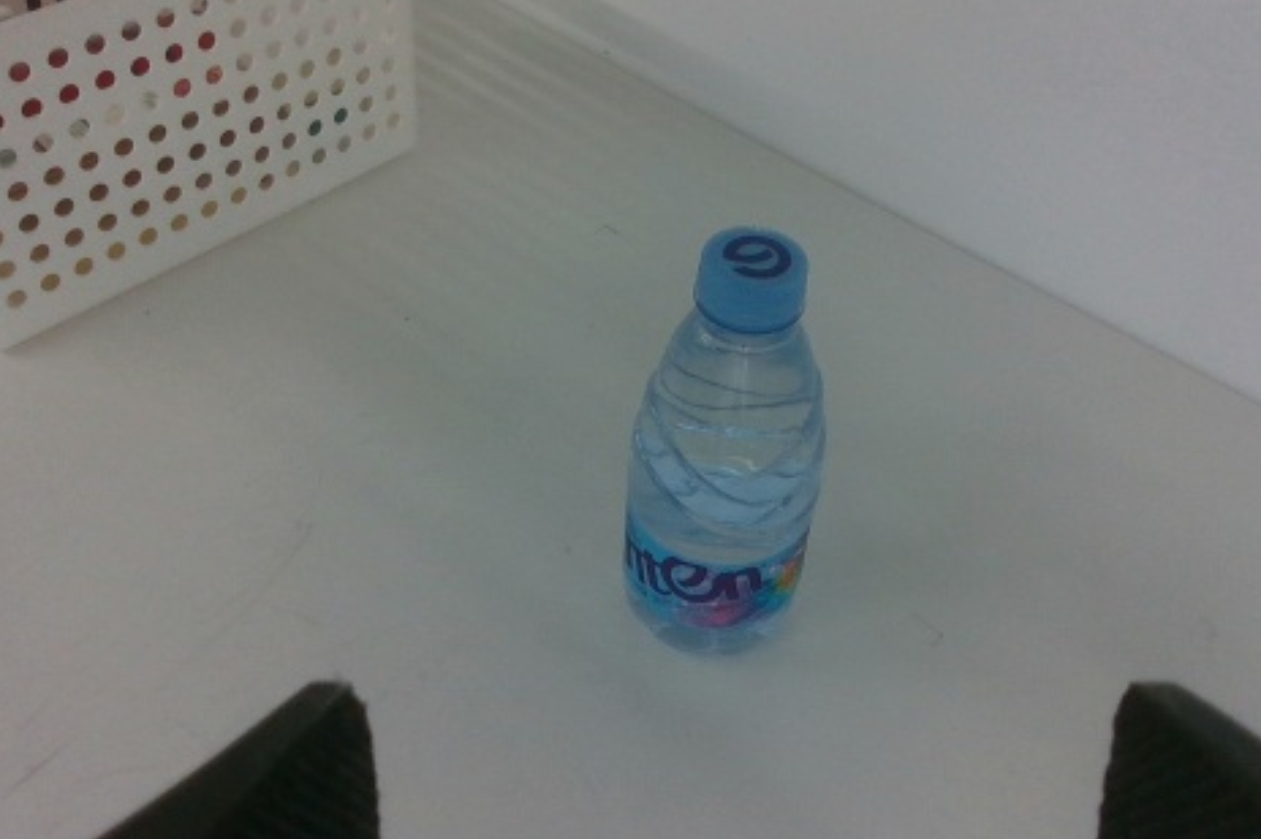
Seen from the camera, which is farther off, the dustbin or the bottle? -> The dustbin
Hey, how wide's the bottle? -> About 2.3 inches
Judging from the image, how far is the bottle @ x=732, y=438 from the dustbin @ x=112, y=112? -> About 11.9 inches
